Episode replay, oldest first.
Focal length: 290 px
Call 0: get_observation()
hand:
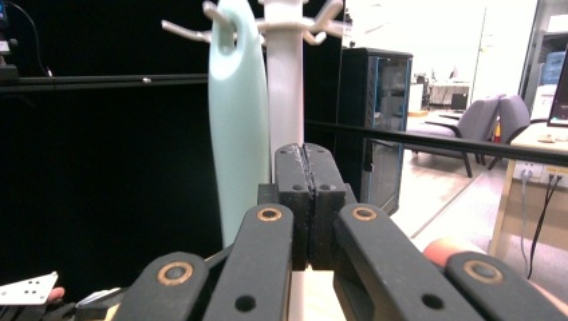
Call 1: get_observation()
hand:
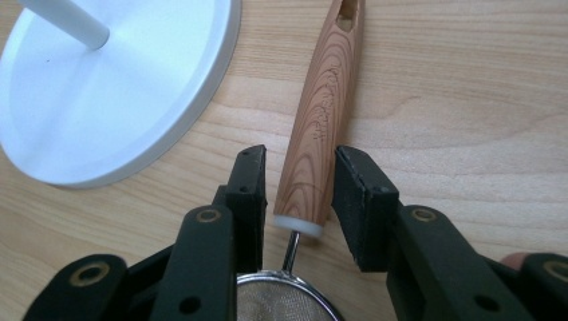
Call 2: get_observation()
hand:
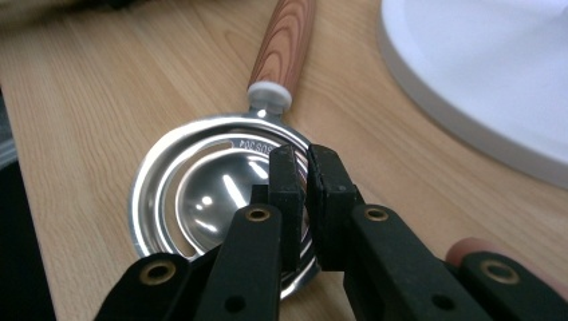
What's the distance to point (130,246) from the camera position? 0.10m.
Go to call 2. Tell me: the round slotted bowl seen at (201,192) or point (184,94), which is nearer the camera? The round slotted bowl seen at (201,192).
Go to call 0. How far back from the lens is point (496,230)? 1.33m.
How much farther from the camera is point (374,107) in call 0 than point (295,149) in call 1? 1.38m.
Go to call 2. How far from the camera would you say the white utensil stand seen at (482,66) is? 0.13m.
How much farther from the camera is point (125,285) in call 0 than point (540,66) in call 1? 1.10m.
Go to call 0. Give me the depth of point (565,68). 1.24m.
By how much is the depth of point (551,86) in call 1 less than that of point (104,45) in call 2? 0.06m.
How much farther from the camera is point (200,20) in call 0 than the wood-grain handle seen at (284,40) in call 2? 1.03m.
